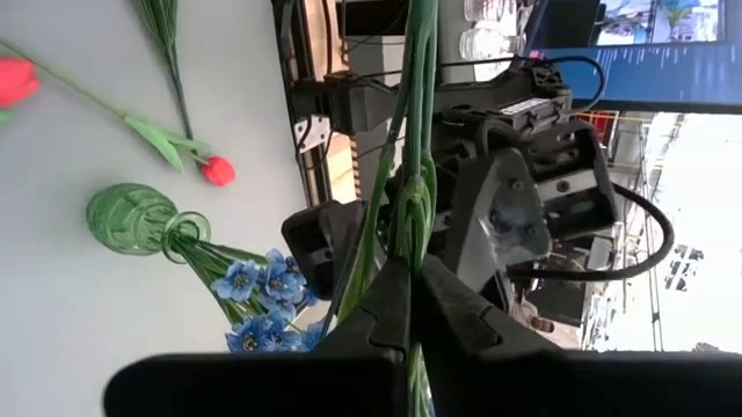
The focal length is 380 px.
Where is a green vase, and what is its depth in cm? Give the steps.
Position in the image: (135, 219)
Edges: (142, 255), (153, 189)
Size in pixels = sqrt((153 - 142)^2 + (255 - 189)^2) = 67 px
True size ≈ 7.0 cm
Distance from the camera = focal length * true size / size in pixels = 380 * 7.0 / 67 = 39.7 cm
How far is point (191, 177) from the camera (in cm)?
49.0
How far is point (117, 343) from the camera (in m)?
0.446
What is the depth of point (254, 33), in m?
0.528
